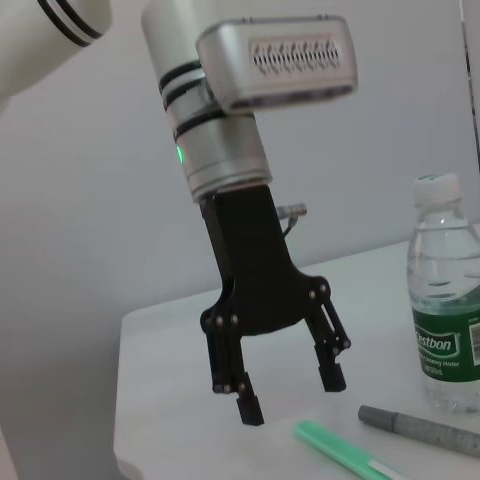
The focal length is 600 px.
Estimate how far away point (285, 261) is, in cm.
40.0
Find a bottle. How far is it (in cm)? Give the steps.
Location: (452, 300)
Opposite edges: (433, 175), (469, 411)
Apparent size = √((469 - 433)² + (411 - 175)²) = 239 px
Actual size ≈ 17.9 cm
Distance from the camera = focal length · actual size / apparent size = 600 · 17.9 / 239 = 44.9 cm
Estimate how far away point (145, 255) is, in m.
0.889
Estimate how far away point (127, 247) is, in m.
0.881
